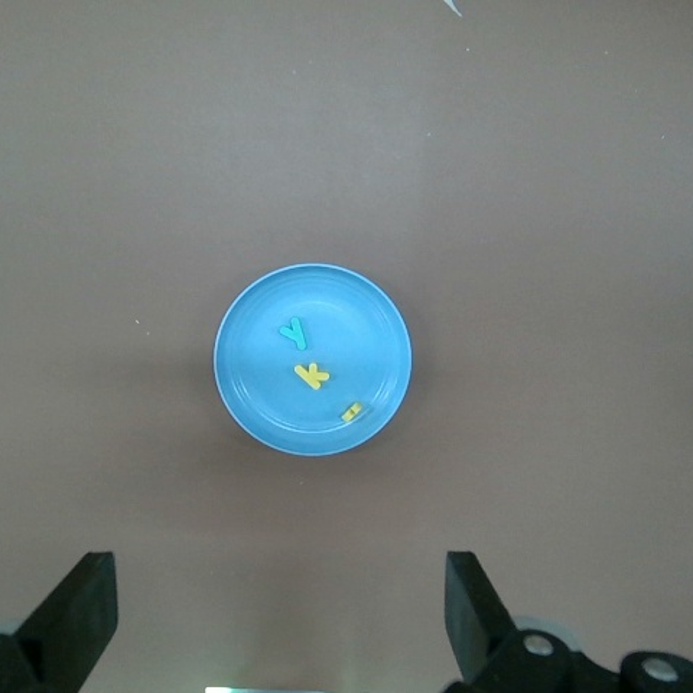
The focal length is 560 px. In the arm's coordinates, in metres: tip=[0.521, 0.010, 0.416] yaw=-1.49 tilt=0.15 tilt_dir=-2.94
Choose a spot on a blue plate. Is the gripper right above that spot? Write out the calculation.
Blue plate: at (311, 350)
Spot straight below the gripper: (299, 319)
Error right in the image ≈ 0.011 m
Error up in the image ≈ -0.032 m
Image right, in the arm's axes = (cos(yaw), sin(yaw)) = (cos(-1.49), sin(-1.49)) = (0.081, -0.997)
Image up, in the arm's axes = (-sin(yaw), cos(yaw)) = (0.997, 0.081)
Move = error right × image right + error up × image up = 0.011 × (0.081, -0.997) + (-0.032) × (0.997, 0.081) = (-0.031, -0.014) m
New position = tip + move = (0.521, 0.010) + (-0.031, -0.014) = (0.490, -0.004) m
Distance to move = √((-0.031)² + (-0.014)²) = 0.034 m
Lined up (within 0.02 m)? 0.034 ≥ 0.02, so no
